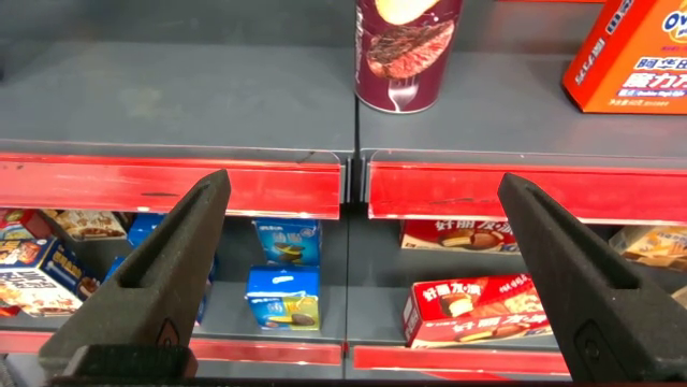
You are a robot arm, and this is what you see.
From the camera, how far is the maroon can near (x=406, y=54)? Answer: 0.22m
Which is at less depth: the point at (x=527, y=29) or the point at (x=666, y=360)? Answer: the point at (x=666, y=360)
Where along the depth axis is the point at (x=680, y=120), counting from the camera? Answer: 0.25m
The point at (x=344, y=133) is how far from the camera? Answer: 0.25m
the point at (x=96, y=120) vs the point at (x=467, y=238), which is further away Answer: the point at (x=467, y=238)
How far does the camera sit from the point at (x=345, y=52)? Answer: 0.31m
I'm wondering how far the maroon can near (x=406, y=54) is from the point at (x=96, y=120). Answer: 0.23m
